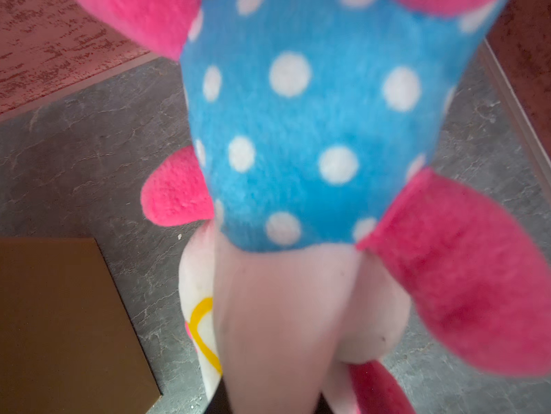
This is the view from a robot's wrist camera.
Query: Depth reading at the point at (122, 215)? Tell me briefly.
Result: About 34 centimeters from the camera.
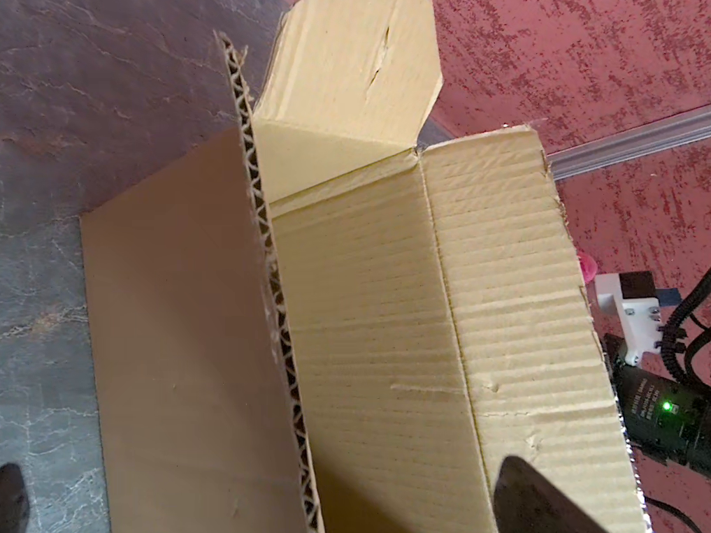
Query: Depth reading at the point at (686, 123)? Tell me briefly.
Result: About 78 centimeters from the camera.
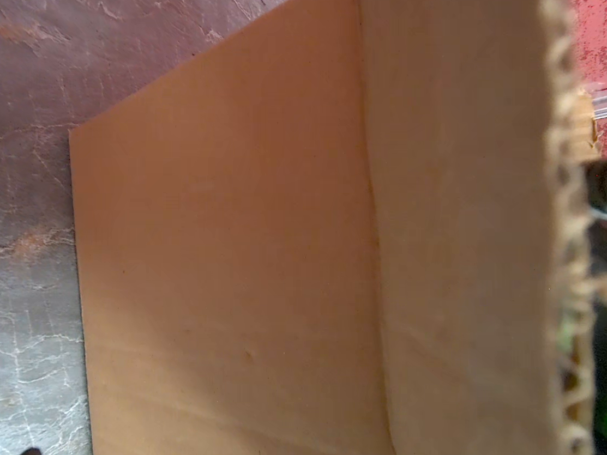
Query: Depth reading at the point at (156, 283)? Tell me briefly.
Result: About 14 centimeters from the camera.
